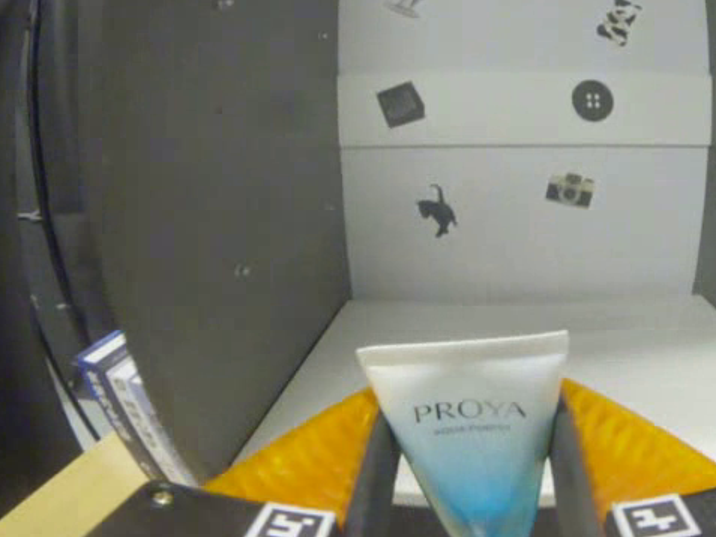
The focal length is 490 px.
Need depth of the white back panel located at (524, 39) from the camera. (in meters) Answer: 0.370 meters
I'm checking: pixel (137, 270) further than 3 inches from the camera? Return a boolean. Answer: True
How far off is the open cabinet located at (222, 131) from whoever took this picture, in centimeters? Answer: 24.9 centimeters
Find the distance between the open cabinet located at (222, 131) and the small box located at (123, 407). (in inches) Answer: 16.4 inches
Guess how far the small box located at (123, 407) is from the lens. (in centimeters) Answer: 50.0 centimeters
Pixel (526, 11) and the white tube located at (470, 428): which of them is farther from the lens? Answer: Pixel (526, 11)
